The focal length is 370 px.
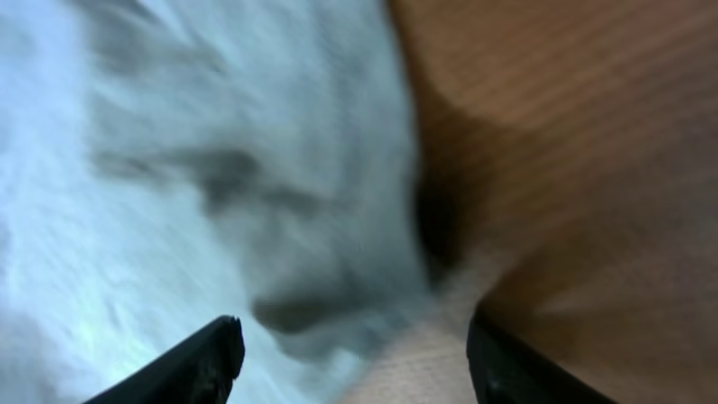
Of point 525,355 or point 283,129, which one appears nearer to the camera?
point 525,355

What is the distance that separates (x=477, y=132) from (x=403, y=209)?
2.7cm

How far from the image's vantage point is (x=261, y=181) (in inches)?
4.48

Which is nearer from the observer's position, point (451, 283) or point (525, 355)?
point (525, 355)

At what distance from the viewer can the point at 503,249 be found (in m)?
0.087

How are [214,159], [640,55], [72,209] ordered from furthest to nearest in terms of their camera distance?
1. [72,209]
2. [214,159]
3. [640,55]

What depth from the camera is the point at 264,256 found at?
12.2cm

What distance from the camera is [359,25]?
0.287 feet

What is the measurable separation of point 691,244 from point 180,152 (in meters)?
0.141

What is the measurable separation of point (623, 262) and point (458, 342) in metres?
0.044

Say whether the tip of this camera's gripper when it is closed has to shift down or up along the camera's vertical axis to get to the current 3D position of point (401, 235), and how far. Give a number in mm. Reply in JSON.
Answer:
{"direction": "up", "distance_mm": 26}

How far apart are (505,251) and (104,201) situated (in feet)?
0.524

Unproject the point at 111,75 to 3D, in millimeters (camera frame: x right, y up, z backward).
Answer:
(-90, 46, -132)

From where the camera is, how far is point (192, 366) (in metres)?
0.068

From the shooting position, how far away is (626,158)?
0.071 m

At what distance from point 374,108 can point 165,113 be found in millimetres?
78

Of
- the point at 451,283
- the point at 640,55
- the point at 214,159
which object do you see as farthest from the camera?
the point at 214,159

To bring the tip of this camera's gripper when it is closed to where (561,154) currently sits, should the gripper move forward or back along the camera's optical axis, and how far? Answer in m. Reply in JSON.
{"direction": "back", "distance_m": 0.019}

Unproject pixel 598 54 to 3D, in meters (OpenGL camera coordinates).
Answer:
(0.046, 0.028, -0.069)

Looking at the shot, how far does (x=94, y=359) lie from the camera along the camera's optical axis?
0.201 meters

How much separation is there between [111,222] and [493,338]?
158mm

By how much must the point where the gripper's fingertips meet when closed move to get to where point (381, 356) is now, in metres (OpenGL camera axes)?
(0.008, -0.013, -0.016)

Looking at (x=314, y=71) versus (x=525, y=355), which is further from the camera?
(x=314, y=71)

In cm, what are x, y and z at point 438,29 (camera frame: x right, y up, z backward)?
(1.8, 3.8, -8.0)

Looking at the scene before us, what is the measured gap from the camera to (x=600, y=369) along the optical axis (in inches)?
3.31

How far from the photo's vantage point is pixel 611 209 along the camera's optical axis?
7.5 centimetres

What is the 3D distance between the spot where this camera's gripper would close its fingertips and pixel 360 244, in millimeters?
24
